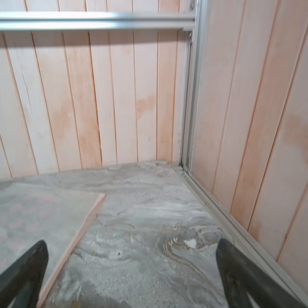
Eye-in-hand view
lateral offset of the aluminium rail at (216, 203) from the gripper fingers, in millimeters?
Roughly 205 mm to the right for the aluminium rail at (216, 203).
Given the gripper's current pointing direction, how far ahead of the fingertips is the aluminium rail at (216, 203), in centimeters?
Around 27.0 cm forward.
